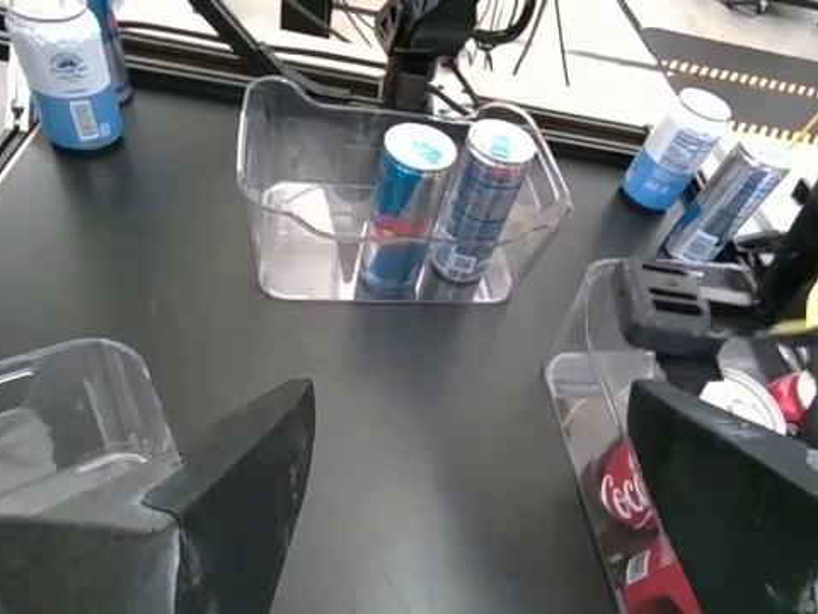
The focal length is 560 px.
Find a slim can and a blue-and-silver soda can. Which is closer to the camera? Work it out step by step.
Slim can: at (420, 147), depth: about 39.1 cm
Blue-and-silver soda can: at (53, 26), depth: about 43.2 cm
Depths: 39.1 < 43.2
Closer: slim can
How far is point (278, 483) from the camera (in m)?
0.086
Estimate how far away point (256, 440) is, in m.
0.078
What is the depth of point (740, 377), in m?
0.334
